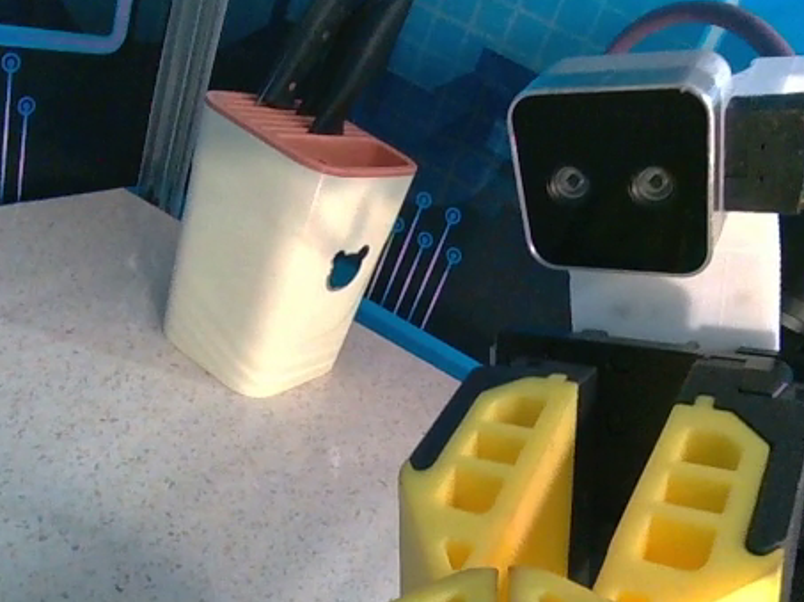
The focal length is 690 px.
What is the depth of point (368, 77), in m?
0.525
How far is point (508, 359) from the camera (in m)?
0.169
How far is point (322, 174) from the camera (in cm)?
46.2
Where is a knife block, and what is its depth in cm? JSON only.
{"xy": [290, 206], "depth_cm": 47.5}
